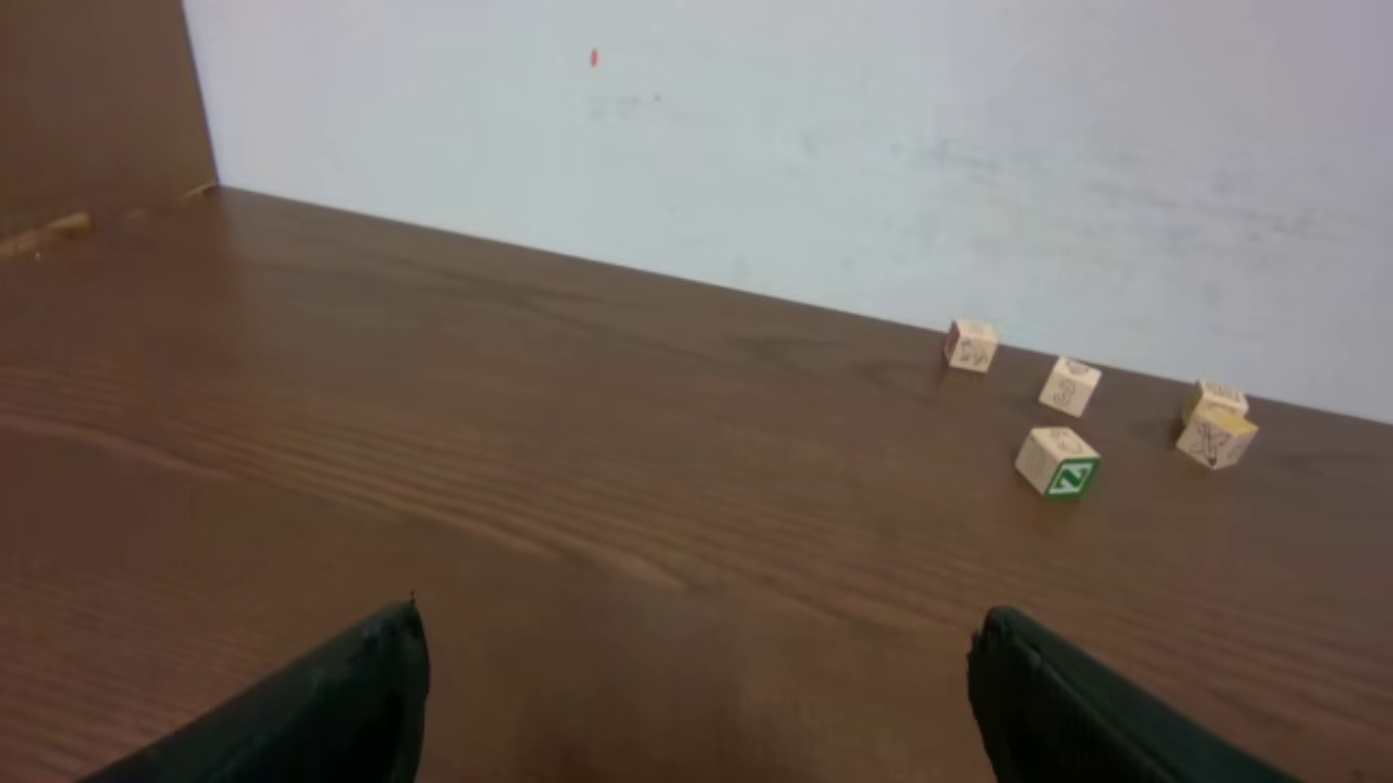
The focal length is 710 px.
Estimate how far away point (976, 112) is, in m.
0.518
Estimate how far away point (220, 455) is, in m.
0.356
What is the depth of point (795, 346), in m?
0.545
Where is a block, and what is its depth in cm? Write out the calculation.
Location: (1056, 460)
Edge pixels: (1027, 439), (1086, 486)
Apparent size = sqrt((1086 - 1027)**2 + (486 - 439)**2) = 75 px
True size ~ 4.4 cm
Distance from the camera = focal length * true size / apparent size = 710 * 4.4 / 75 = 41.7 cm
